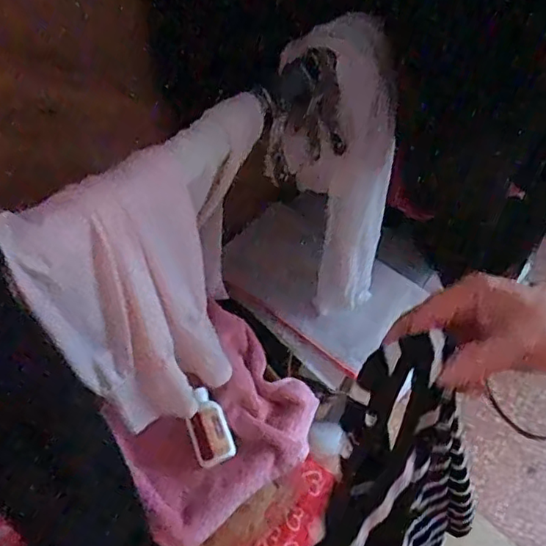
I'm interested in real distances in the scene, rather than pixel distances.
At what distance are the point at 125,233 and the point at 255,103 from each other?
0.171 meters

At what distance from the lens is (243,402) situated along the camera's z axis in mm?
746

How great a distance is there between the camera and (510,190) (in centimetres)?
77.8

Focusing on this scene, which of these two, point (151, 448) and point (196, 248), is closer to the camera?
point (196, 248)

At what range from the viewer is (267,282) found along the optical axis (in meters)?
0.870

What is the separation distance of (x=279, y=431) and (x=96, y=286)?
36.6cm

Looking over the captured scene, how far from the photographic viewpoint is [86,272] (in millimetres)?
454

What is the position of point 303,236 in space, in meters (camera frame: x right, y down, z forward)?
(0.043, -0.051, 0.819)

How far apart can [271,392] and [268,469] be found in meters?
0.095

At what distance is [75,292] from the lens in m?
0.455

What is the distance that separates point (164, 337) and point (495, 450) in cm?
105.9

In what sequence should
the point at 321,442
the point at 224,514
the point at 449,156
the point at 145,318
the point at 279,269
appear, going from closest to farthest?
the point at 145,318, the point at 224,514, the point at 449,156, the point at 279,269, the point at 321,442

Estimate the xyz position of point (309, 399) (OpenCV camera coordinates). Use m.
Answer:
(0.048, 0.167, 0.766)

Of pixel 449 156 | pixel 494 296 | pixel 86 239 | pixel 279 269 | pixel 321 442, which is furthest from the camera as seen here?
pixel 321 442

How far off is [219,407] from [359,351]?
0.921ft

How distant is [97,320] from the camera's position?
48.8 cm

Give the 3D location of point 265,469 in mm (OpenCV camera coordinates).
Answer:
(-10, 244, 722)

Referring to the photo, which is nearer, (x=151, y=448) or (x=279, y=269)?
(x=151, y=448)

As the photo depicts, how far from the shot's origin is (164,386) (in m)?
0.572

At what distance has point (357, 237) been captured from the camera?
2.655 feet

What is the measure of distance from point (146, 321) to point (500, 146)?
18.95 inches

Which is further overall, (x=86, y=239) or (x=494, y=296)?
(x=86, y=239)

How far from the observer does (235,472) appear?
71.4 centimetres
